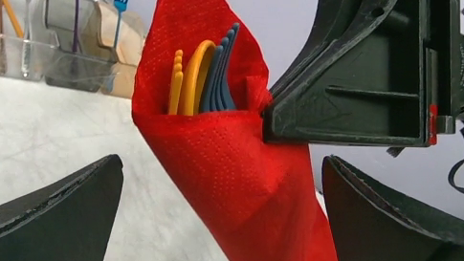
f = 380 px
In the left-right direction, how far is the red napkin at [249, 186] from the fingers (mm)?
right: 10
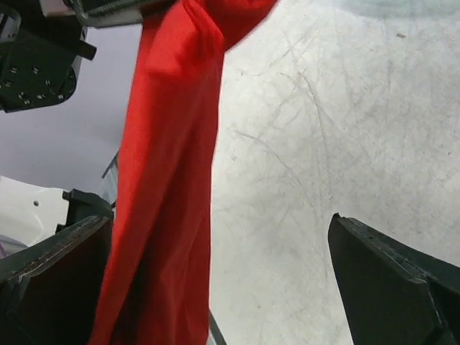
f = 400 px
In the left-right direction, how far is the red napkin at [150, 331] from the fingers (mm)?
left: 18
